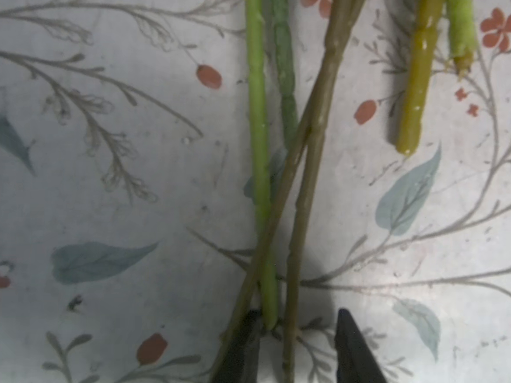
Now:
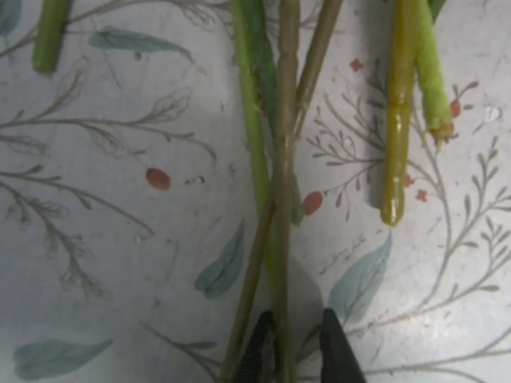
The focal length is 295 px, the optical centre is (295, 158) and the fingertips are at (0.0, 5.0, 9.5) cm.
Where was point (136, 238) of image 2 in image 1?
[184, 138]
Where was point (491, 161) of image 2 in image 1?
out of view
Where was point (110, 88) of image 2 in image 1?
out of view
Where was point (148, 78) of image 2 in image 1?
out of view
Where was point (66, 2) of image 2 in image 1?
out of view
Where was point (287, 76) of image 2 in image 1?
out of view
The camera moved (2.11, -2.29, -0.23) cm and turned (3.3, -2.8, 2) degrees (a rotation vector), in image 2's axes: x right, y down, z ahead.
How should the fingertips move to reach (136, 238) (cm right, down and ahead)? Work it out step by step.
Match in image 1: (184, 138)
Lens distortion: small, but non-square pixels can throw off triangulation
Estimated depth ≈ 9.3 cm
Right of the camera = (x − centre x) × depth ÷ focal length = (136 − 295) × 9.3 ÷ 295 = -5.0 cm
Down from the camera = (y − centre y) × depth ÷ focal length = (238 − 158) × 9.3 ÷ 295 = 2.5 cm
Offset = (right, down, depth) − fingertips = (-5.0, 2.5, 9.3) − (0.0, 5.0, 9.5) = (-5.0, -2.5, -0.2) cm
Between the fingers? no
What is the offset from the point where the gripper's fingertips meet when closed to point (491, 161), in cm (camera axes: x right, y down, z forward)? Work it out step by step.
Match in image 1: out of view, so can't triangulate
Estimated depth ≈ 9.7 cm
Right of the camera = (x − centre x) × depth ÷ focal length = (491 − 295) × 9.7 ÷ 295 = 6.4 cm
Down from the camera = (y − centre y) × depth ÷ focal length = (161 − 158) × 9.7 ÷ 295 = 0.1 cm
Offset = (right, down, depth) − fingertips = (6.4, 0.1, 9.7) − (0.0, 5.0, 9.5) = (6.4, -4.9, 0.2) cm
Between the fingers? no
